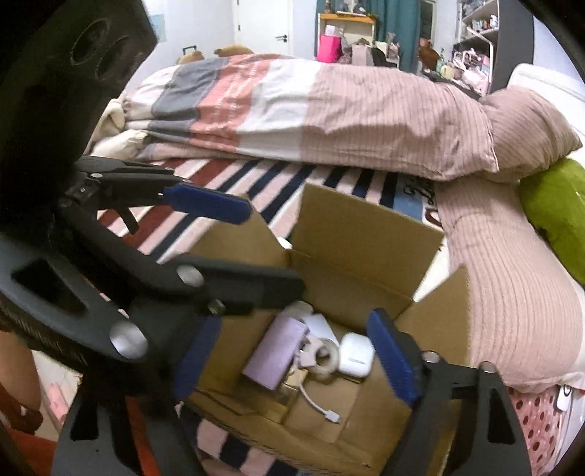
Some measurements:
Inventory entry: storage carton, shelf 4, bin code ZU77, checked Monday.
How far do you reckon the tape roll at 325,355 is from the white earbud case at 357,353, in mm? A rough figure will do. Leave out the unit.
36

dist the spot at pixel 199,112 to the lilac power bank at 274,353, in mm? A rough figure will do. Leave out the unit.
610

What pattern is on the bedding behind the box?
Stripes

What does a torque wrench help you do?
It helps you tighten a bolt or nut to a set torque.

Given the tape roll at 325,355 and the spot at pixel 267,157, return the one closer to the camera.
tape roll at 325,355

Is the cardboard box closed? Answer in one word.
No

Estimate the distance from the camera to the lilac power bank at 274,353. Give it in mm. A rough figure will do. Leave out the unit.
222

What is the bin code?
ZU77

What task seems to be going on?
A gripper is reaching into a cardboard box to pick up or place small items.

